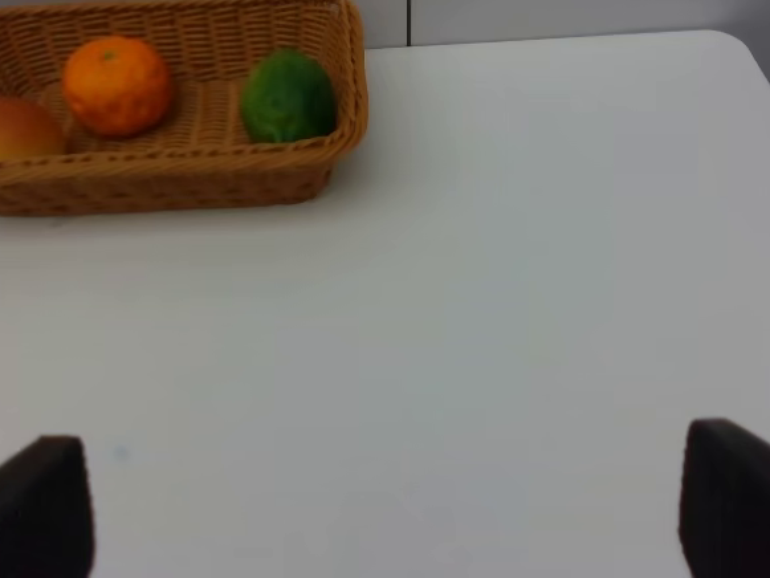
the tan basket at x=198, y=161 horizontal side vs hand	left
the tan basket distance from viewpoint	48 centimetres
